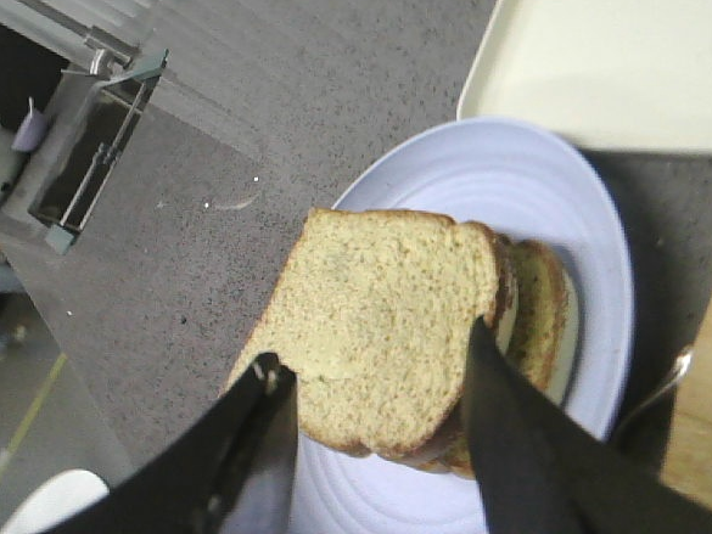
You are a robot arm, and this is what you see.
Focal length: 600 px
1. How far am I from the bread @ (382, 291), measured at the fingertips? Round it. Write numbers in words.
Fifteen centimetres
